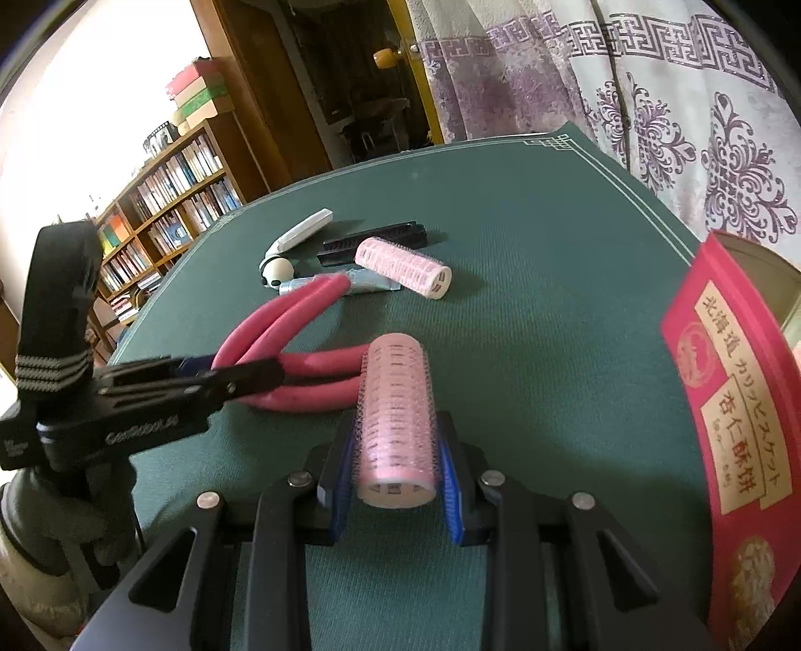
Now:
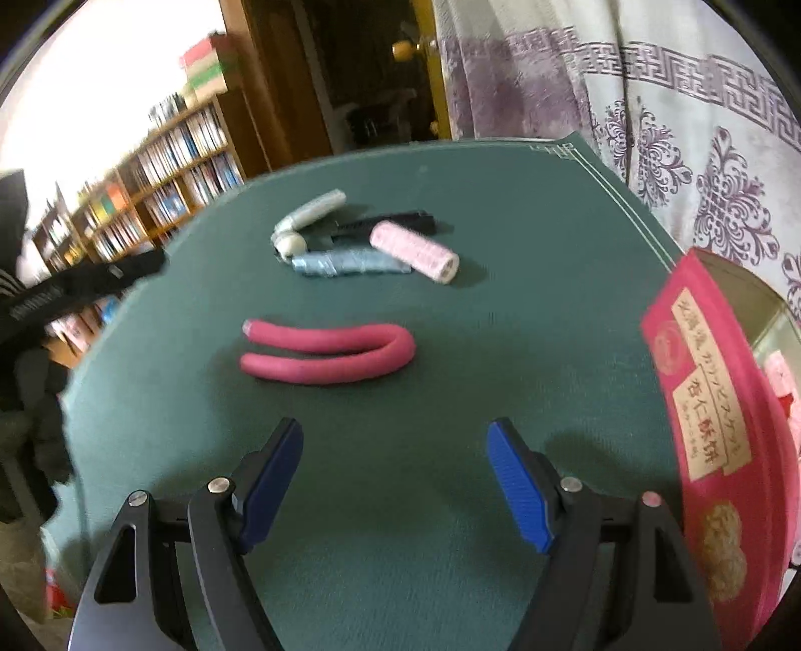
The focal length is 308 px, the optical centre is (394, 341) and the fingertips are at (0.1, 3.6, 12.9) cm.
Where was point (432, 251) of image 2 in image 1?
[420, 265]
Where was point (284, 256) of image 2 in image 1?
[271, 283]
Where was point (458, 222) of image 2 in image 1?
[453, 228]
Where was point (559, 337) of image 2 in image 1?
[570, 350]
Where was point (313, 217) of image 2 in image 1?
[299, 239]
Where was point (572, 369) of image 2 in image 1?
[586, 385]
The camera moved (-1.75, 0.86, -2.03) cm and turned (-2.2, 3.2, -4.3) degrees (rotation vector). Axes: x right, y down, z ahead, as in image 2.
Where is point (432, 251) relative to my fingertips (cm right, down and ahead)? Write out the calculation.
In image 1: (420, 265)
Lens distortion: small
Without the rotation = (420, 265) rotated by (2.2, -3.2, 4.3) degrees = (409, 254)
Disparity in x = 409 − 432 = -23 px
Pixels from centre = 409 − 394 = 15 px
Depth = (focal length × move right − pixels from centre × move ahead) ÷ disparity = (308 × (-1.75) − 15 × (-2.03)) ÷ (-23) = (-539 − (-30.45)) ÷ (-23) = -508.55 ÷ (-23) = 22.1 cm
Right of the camera ≈ 2.8 cm
Down from the camera ≈ -6.7 cm
From the fingertips = (right, down, depth) − fingertips = (2.8, -6.7, 22.1) − (0.1, 3.6, 12.9) = (2.7, -10.3, 9.2) cm
If I closed now, would that point be between the fingertips? no
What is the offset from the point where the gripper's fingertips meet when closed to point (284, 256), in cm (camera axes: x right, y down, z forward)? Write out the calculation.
In image 1: (271, 283)
Lens distortion: small
Without the rotation = (271, 283) rotated by (2.2, -3.2, 4.3) degrees = (255, 259)
Disparity in x = 255 − 284 = -29 px
Pixels from centre = 255 − 394 = -139 px
Depth = (focal length × move right − pixels from centre × move ahead) ÷ disparity = (308 × (-1.75) − (-139) × (-2.03)) ÷ (-29) = (-539 − 282.17) ÷ (-29) = -821.17 ÷ (-29) = 28.3 cm
Right of the camera ≈ -10.9 cm
Down from the camera ≈ -8.4 cm
From the fingertips = (right, down, depth) − fingertips = (-10.9, -8.4, 28.3) − (0.1, 3.6, 12.9) = (-11.0, -12.0, 15.4) cm
If I closed now, would that point be between the fingertips? no
